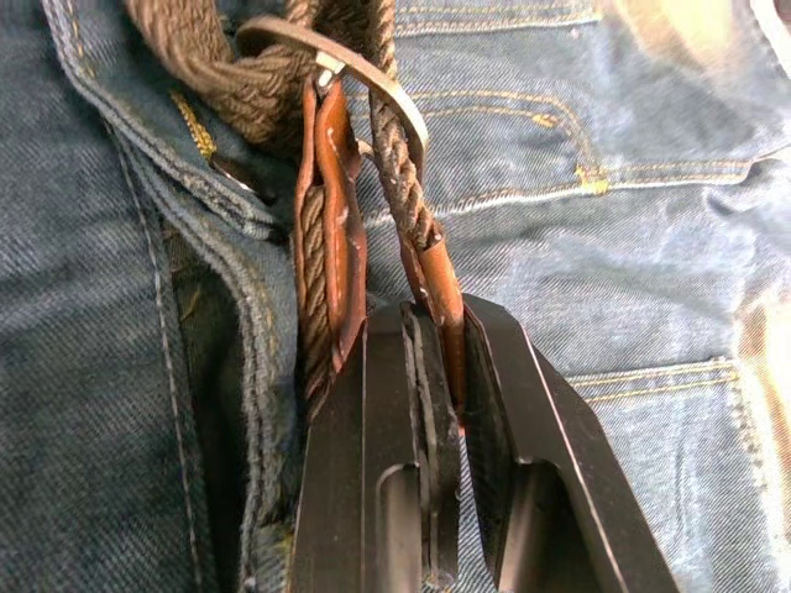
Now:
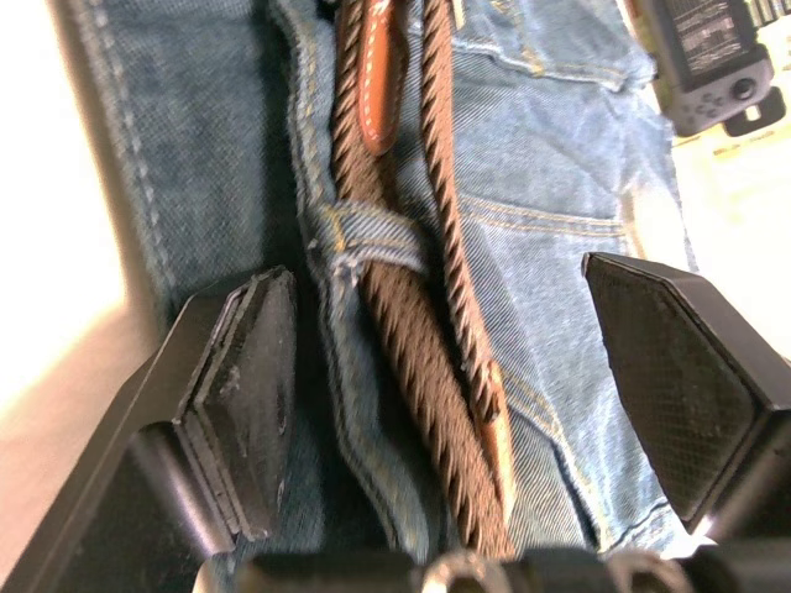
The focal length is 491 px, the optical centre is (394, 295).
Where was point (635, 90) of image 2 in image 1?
[779, 172]
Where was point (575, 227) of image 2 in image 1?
[643, 385]
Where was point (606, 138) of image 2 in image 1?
[718, 250]
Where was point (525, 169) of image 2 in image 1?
[564, 324]
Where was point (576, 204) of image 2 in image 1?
[653, 350]
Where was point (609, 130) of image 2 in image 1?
[722, 239]
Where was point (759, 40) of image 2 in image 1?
out of view
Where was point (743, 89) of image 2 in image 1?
out of view
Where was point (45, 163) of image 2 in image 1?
out of view
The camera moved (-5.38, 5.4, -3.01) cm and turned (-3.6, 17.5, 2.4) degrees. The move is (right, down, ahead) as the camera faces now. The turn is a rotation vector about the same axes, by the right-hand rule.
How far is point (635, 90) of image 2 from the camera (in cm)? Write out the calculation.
In image 1: (779, 172)
Lens distortion: small
Without the rotation = (779, 172) rotated by (3.6, -17.5, -2.4) degrees = (578, 150)
Disparity in y = 150 - 90 = 60 px
Pixels from centre = 150 - 295 = -145 px
Depth = (focal length × move down - pixels from centre × move ahead) / disparity = (491 × 5.4 - (-145) × (-3.01)) / 60 = (2651.4 - 436.45) / 60 = 2214.95 / 60 = 36.9 cm
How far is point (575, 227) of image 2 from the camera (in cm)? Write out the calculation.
In image 1: (643, 385)
Lens distortion: small
Without the rotation = (643, 385) rotated by (3.6, -17.5, -2.4) degrees = (476, 340)
Disparity in y = 340 - 227 = 113 px
Pixels from centre = 340 - 295 = 45 px
Depth = (focal length × move down - pixels from centre × move ahead) / disparity = (491 × 5.4 - 45 × (-3.01)) / 113 = (2651.4 - (-135.45)) / 113 = 2786.85 / 113 = 24.7 cm
